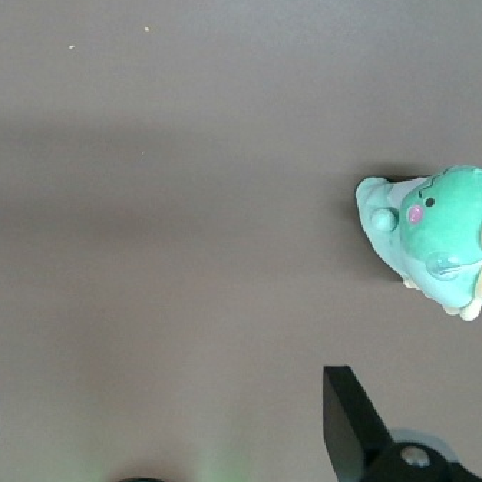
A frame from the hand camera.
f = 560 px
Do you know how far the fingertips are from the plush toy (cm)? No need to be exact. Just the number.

36

